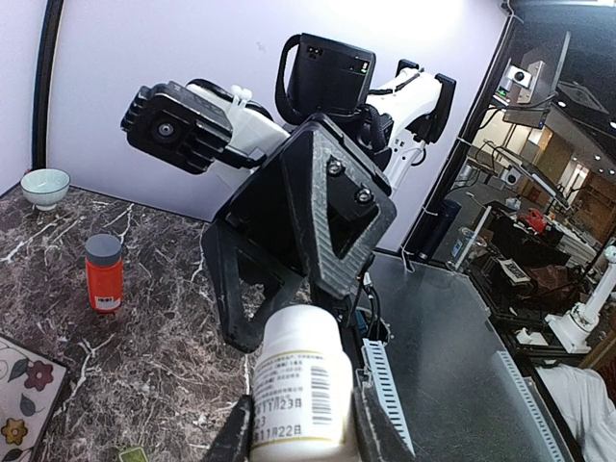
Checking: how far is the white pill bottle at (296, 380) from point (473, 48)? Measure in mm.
806

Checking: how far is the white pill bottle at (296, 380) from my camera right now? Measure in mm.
85

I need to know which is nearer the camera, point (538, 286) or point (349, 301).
point (349, 301)

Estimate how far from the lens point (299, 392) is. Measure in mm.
81

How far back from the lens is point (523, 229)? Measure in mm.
2939

